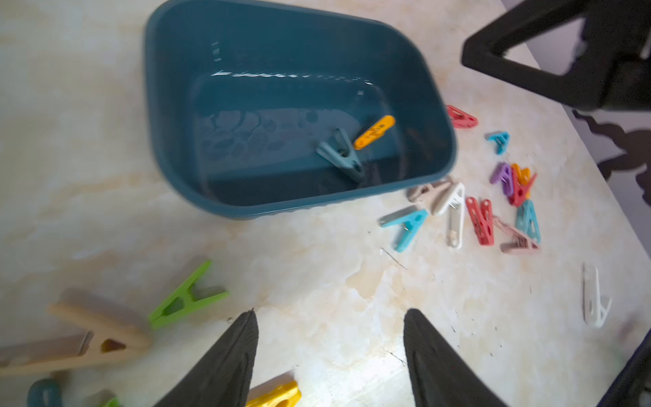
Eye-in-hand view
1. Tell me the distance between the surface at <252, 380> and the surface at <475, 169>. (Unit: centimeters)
~34.3 cm
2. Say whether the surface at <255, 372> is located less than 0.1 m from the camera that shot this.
No
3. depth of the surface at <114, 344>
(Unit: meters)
~0.146 m
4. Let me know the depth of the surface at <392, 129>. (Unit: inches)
~10.9 in
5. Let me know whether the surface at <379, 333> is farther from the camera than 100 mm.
Yes
